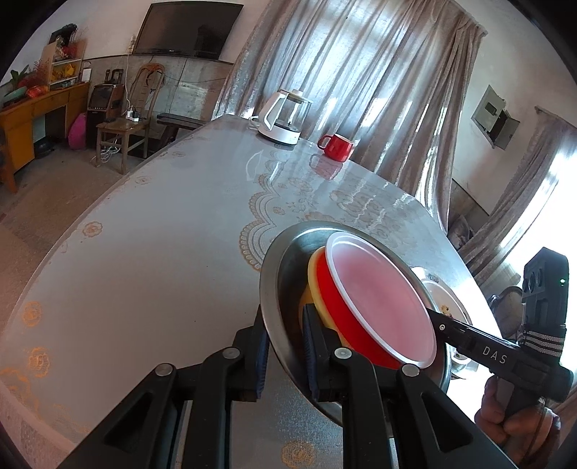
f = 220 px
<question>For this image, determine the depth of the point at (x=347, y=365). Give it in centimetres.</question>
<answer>7.0 cm.</answer>
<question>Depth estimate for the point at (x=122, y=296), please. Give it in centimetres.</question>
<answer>14.7 cm.</answer>
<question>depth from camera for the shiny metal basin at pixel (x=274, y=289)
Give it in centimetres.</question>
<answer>11.3 cm.</answer>
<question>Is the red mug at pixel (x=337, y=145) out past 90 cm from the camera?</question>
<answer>No.</answer>
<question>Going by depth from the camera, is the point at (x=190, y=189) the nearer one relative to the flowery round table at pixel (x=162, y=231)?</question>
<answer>No.</answer>
